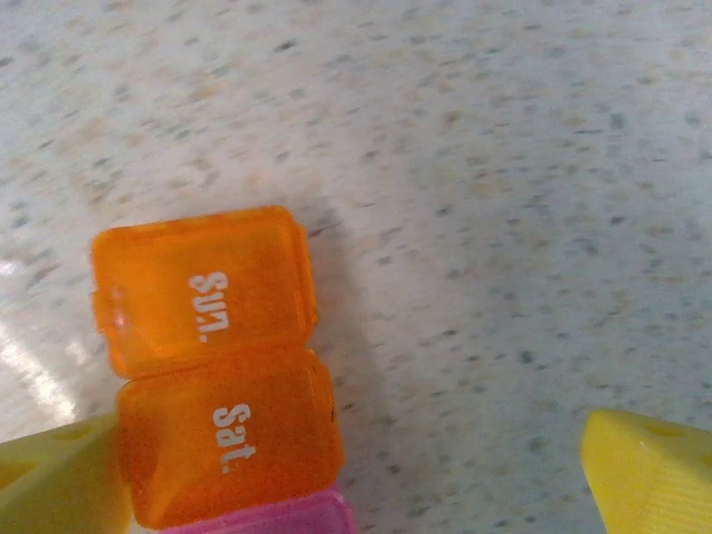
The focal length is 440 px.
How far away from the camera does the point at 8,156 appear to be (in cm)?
9.9

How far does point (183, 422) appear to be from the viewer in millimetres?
86

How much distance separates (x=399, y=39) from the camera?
117mm

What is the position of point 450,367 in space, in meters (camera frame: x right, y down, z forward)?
(0.024, 0.025, 0.115)

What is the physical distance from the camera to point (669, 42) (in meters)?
0.132

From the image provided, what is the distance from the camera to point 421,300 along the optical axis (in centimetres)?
11.4

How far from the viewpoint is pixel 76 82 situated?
0.334ft

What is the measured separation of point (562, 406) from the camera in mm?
120

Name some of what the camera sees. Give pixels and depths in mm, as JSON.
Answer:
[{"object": "containers", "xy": [217, 368], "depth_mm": 89}]

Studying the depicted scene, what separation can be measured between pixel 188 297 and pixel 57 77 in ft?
0.210

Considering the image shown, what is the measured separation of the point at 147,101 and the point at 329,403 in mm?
83

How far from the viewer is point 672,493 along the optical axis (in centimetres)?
6.9

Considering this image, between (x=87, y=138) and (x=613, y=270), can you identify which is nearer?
(x=87, y=138)

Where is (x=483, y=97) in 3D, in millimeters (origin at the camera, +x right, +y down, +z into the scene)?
(35, -48, 120)

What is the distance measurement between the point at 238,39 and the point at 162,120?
2.8 centimetres

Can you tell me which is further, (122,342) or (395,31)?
(395,31)

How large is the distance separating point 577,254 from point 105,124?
5.04 inches
